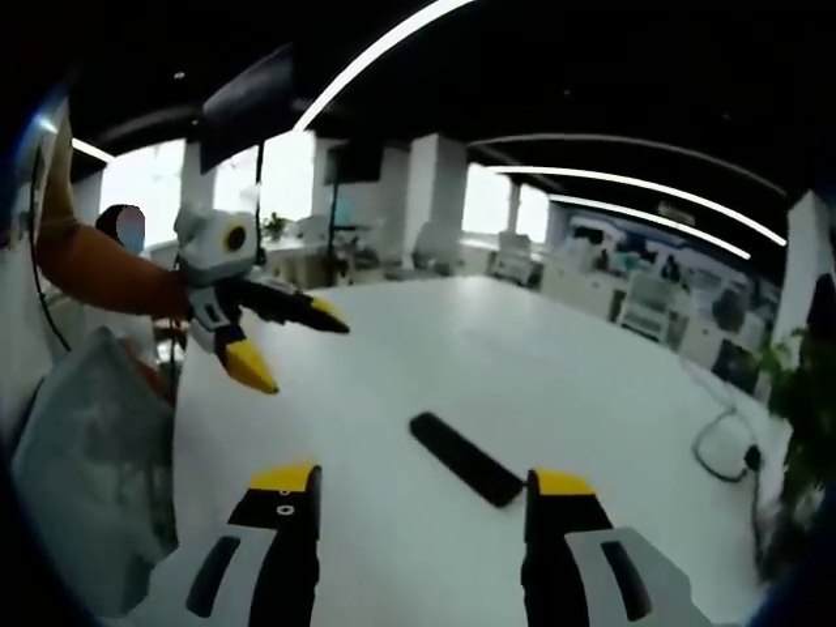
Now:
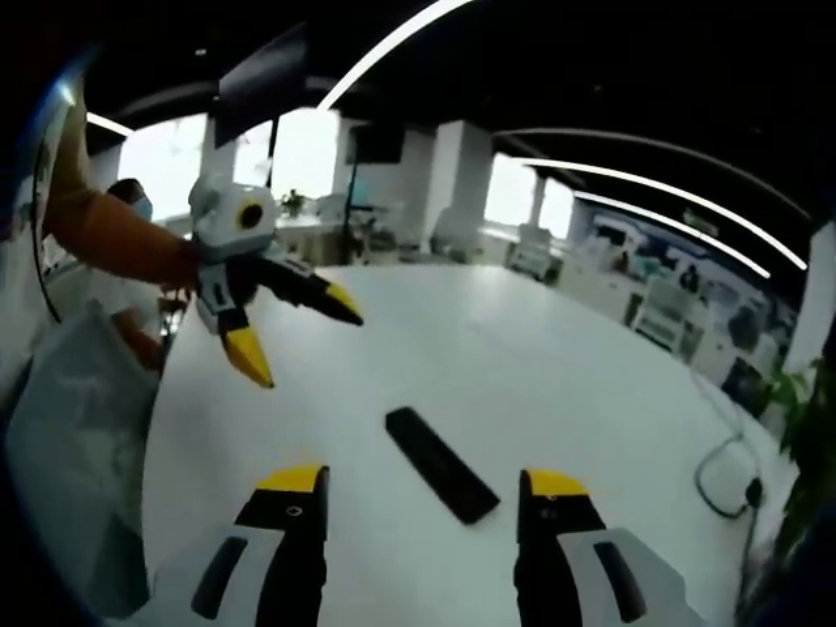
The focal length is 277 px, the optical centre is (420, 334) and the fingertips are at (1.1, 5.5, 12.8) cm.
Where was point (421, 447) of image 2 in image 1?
[443, 445]
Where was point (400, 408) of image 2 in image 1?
[421, 413]
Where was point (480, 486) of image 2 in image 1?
[506, 474]
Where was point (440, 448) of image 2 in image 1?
[462, 445]
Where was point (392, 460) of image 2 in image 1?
[420, 459]
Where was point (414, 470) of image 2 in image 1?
[441, 465]
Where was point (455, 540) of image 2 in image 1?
[482, 526]
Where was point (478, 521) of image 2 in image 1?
[508, 505]
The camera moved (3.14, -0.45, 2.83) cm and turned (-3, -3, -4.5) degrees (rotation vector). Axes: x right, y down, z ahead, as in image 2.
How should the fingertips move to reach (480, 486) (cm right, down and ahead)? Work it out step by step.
Same point in image 1: (506, 474)
Lens distortion: too large to triangulate
Depth by eye ≈ 21.8 cm
Right of the camera ≈ 5.4 cm
Down from the camera ≈ 13.7 cm
From the fingertips = (right, down, depth) − fingertips = (5.4, 13.7, 21.8) − (1.1, 5.5, 12.8) = (4.3, 8.2, 9.0) cm
Between the fingers? no
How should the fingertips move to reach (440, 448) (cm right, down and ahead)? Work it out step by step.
Same point in image 1: (462, 445)
Lens distortion: small
With the camera's turn undone = (462, 445) rotated by (3, 3, 4.5) degrees = (468, 433)
Parallax in x = 468 − 440 = 28 px
Pixels from centre = 468 − 420 = 48 px
Depth = (focal length × move right − pixels from centre × move ahead) ÷ parallax = (277 × 3.14 − 48 × 2.83) ÷ 28 = (869.78 − 135.84) ÷ 28 = 733.94 ÷ 28 = 26.2 cm
Right of the camera ≈ 2.0 cm
Down from the camera ≈ 11.5 cm
From the fingertips = (right, down, depth) − fingertips = (2.0, 11.5, 26.2) − (1.1, 5.5, 12.8) = (0.9, 6.0, 13.4) cm
Between the fingers? no
